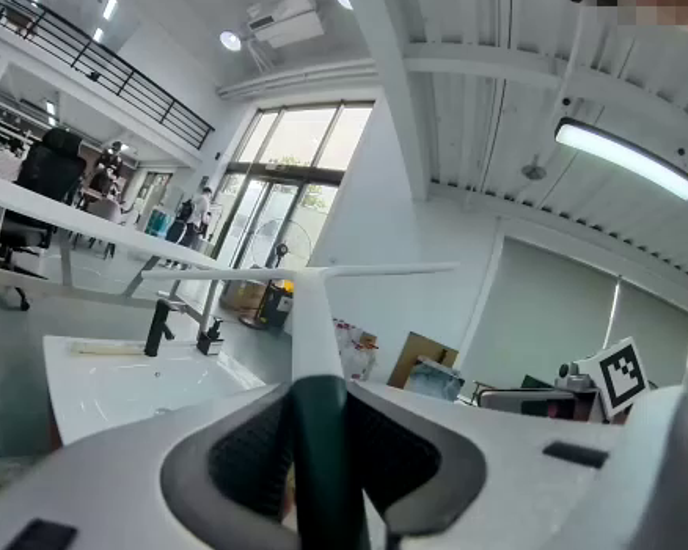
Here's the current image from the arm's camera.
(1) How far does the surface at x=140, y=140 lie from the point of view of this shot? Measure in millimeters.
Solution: About 3930 millimeters
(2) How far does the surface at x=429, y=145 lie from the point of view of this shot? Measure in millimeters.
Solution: About 2228 millimeters
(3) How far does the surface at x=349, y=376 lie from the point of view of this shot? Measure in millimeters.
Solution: About 2270 millimeters
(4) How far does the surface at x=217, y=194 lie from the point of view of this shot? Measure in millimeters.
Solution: About 5043 millimeters
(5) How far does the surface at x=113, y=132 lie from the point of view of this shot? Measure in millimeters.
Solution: About 3563 millimeters
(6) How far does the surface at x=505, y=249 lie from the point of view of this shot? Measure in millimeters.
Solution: About 2680 millimeters
